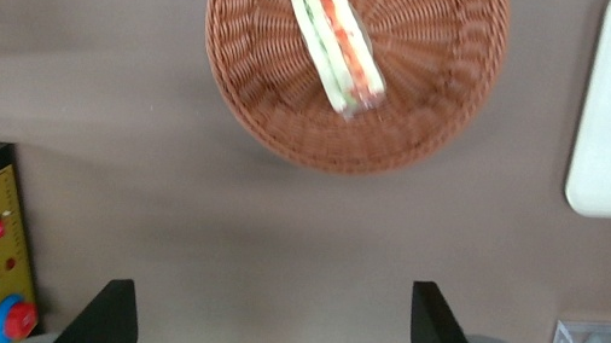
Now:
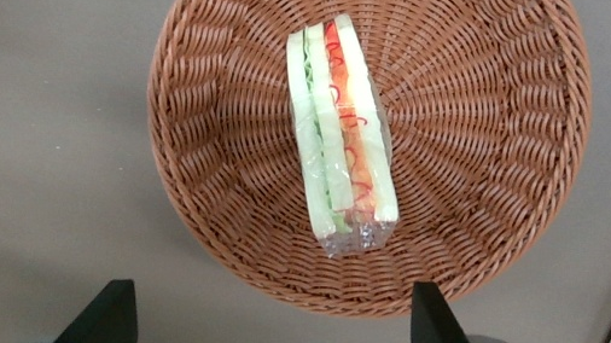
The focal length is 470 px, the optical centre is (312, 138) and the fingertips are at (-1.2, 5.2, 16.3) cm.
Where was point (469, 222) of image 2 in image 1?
[446, 91]
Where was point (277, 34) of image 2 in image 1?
out of view
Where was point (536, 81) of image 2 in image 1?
out of view
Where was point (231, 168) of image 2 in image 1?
[272, 92]
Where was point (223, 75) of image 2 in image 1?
[252, 29]
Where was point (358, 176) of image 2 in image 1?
[353, 68]
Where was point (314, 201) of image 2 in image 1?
[330, 90]
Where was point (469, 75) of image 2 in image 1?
out of view
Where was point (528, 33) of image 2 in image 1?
out of view
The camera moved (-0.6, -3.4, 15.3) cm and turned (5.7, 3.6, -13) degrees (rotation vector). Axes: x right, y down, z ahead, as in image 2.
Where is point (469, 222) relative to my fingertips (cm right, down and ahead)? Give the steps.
In image 1: (446, 91)
Lens distortion: small
Without the rotation = (446, 91) rotated by (-5.7, -3.6, 13) degrees = (416, 165)
Shift in y = 165 - 222 = -57 px
Pixels from centre = 165 - 138 = 27 px
Depth = (focal length * move down - pixels from centre * move ahead) / shift = (470 * (-3.4) - 27 * 15.3) / (-57) = (-1598 - 413.1) / (-57) = -2011.1 / (-57) = 35.3 cm
Right of the camera = (x - centre x) * depth / focal length = (469 - 312) * 35.3 / 470 = 11.8 cm
Down from the camera = (y - centre y) * depth / focal length = (222 - 138) * 35.3 / 470 = 6.3 cm
From the fingertips = (right, down, depth) - fingertips = (11.8, 6.3, 35.3) - (-1.2, 5.2, 16.3) = (13.0, 1.1, 19.0) cm
If I closed now, would that point be between the fingertips? no
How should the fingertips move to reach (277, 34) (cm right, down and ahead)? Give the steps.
In image 1: out of view, so can't triangulate
Estimated depth ≈ 34.0 cm
Right of the camera = (x - centre x) * depth / focal length = (277 - 312) * 34.0 / 470 = -2.5 cm
Down from the camera = (y - centre y) * depth / focal length = (34 - 138) * 34.0 / 470 = -7.5 cm
From the fingertips = (right, down, depth) - fingertips = (-2.5, -7.5, 34.0) - (-1.2, 5.2, 16.3) = (-1.3, -12.7, 17.7) cm
If I closed now, would that point be between the fingertips? no
